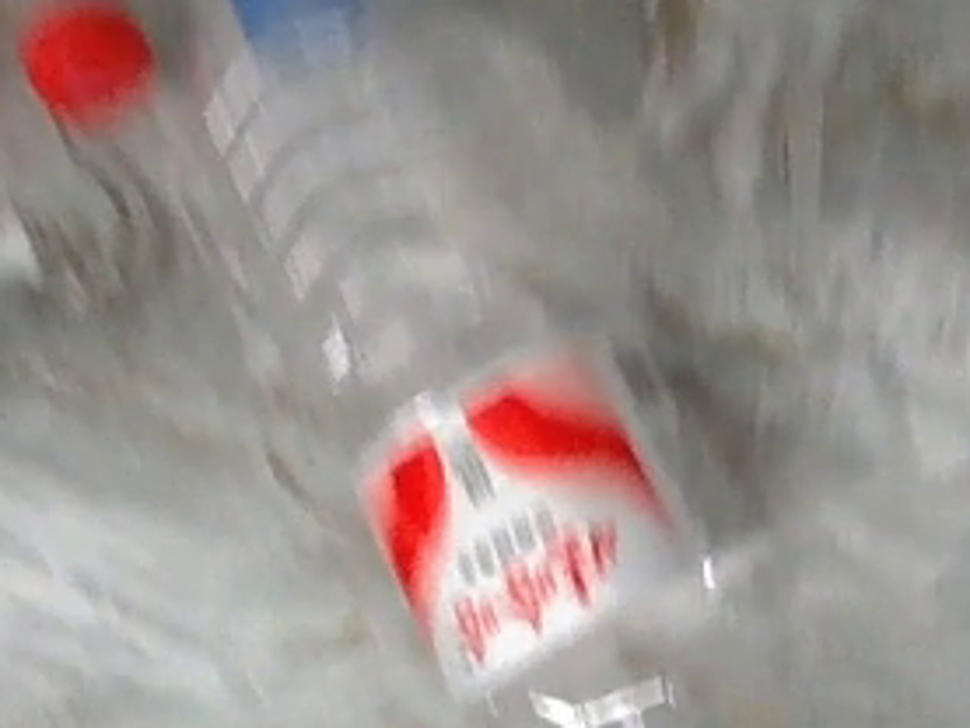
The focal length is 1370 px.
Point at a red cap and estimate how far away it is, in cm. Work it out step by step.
Location: (85, 54)
Opposite edges: (47, 5), (121, 103)
Size in the image = √((121 - 47)² + (103 - 5)²) = 123 px
Real size ≈ 2.9 cm
Depth = focal length · real size / size in the image = 1370 · 2.9 / 123 = 32.3 cm
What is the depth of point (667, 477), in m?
0.25
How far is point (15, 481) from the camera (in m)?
0.37
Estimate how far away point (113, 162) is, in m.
0.37
